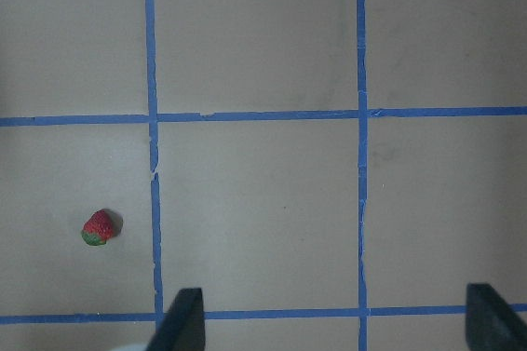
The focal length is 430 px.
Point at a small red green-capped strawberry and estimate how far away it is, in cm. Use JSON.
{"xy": [98, 228], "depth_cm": 48.5}
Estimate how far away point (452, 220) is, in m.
0.516
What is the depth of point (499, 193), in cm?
51.5
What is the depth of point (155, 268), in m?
0.513
